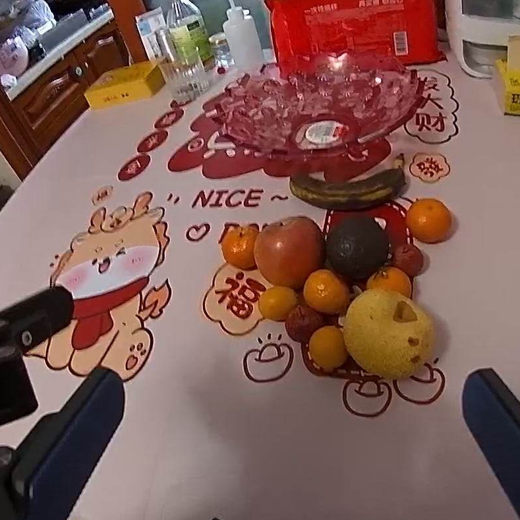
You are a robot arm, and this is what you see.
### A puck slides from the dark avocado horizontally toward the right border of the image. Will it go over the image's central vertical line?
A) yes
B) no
B)

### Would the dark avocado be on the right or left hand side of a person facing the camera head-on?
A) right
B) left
B)

